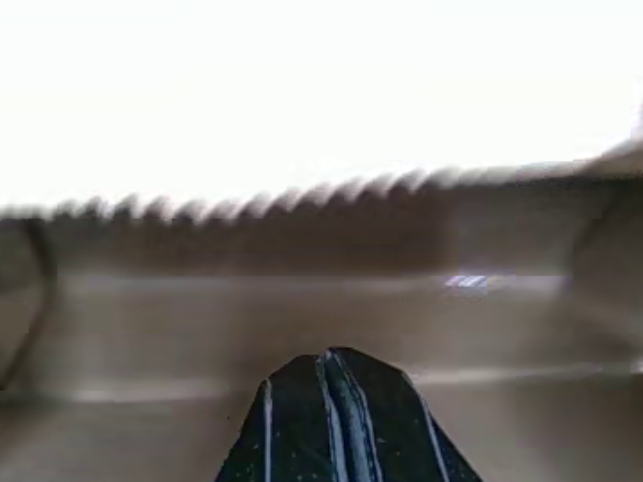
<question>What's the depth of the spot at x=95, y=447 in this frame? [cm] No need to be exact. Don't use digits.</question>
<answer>twelve centimetres</answer>
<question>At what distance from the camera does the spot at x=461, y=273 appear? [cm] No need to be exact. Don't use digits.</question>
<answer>thirteen centimetres</answer>
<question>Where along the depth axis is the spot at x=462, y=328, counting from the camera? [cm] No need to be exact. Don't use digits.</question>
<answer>thirteen centimetres</answer>
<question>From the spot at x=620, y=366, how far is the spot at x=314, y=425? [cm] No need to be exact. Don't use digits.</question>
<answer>eight centimetres</answer>
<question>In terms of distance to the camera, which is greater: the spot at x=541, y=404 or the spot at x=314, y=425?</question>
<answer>the spot at x=541, y=404</answer>
